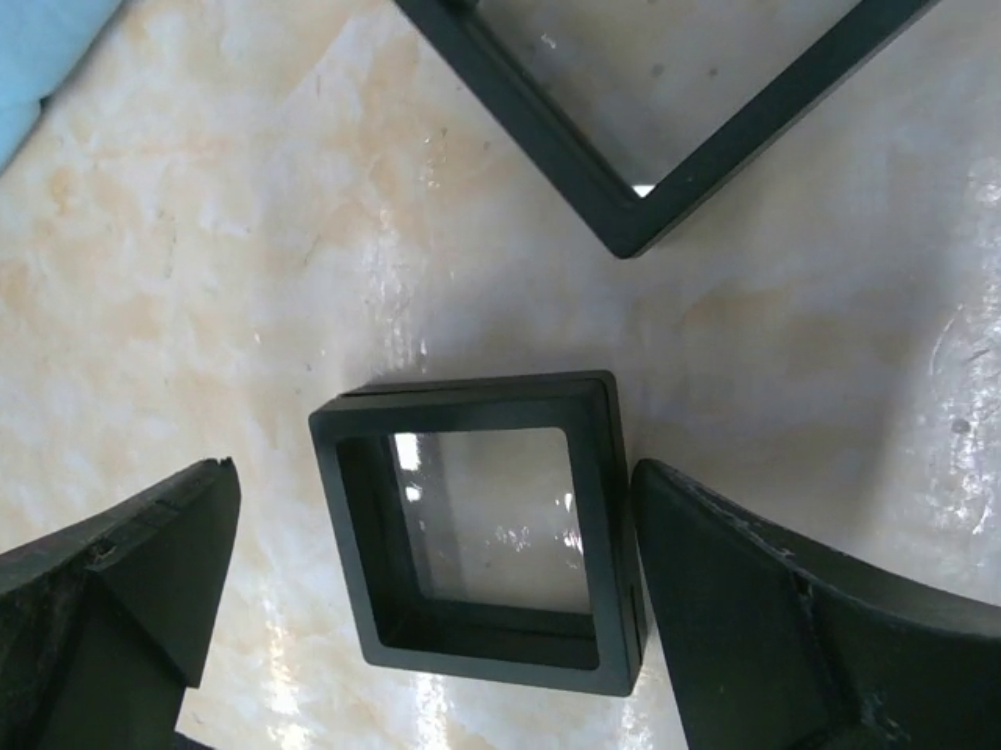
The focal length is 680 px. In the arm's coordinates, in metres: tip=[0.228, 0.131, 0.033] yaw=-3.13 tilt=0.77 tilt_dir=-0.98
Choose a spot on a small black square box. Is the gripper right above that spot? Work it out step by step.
Small black square box: at (426, 633)
Spot straight below the gripper: (473, 443)
Gap right in the image ≈ -0.008 m
Gap up in the image ≈ -0.051 m
Image right, in the arm's axes = (cos(yaw), sin(yaw)) = (cos(-3.13), sin(-3.13)) = (-1.000, -0.012)
Image up, in the arm's axes = (-sin(yaw), cos(yaw)) = (0.012, -1.000)
Move = gap right × image right + gap up × image up = -0.008 × (-1.000, -0.012) + (-0.051) × (0.012, -1.000) = (0.007, 0.051) m
Target = tip + move = (0.228, 0.131) + (0.007, 0.051) = (0.235, 0.182) m
Length of the move = √(0.007² + 0.051²) = 0.051 m
Lined up (within 0.02 m)? 0.051 ≥ 0.02, so no
